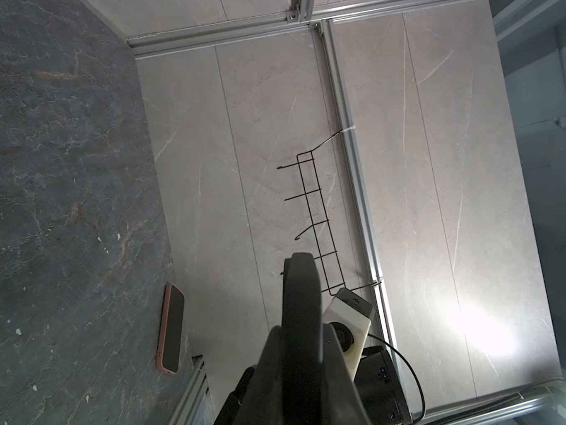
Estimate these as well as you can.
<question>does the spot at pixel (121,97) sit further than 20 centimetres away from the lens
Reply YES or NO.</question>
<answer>YES</answer>
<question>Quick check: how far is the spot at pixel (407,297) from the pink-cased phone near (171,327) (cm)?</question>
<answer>about 56.7 centimetres</answer>
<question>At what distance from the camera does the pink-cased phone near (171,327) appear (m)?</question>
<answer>about 0.597 metres</answer>
